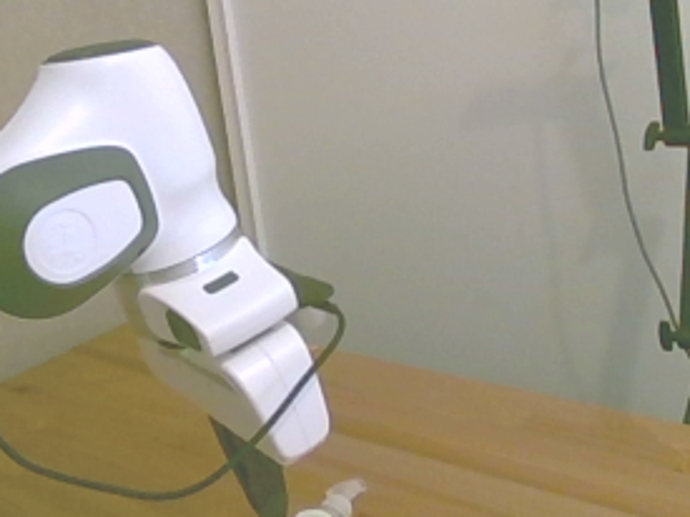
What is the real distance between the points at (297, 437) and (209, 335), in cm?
8.2
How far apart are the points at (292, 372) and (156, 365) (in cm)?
17.5
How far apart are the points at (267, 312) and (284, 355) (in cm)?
2.7
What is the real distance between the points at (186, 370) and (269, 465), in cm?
8.7
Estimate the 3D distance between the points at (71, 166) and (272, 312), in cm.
14.0
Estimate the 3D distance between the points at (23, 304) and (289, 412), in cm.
16.2
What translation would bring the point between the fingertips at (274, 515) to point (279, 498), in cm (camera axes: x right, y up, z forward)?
0.4, 1.6, -1.3
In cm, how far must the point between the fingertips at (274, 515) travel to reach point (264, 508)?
2.2
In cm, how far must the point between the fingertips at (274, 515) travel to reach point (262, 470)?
5.1
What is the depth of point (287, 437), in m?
0.57
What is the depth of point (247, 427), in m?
0.60
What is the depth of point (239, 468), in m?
0.68
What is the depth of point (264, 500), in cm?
67.4
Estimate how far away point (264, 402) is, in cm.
55.9
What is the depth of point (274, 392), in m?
0.56
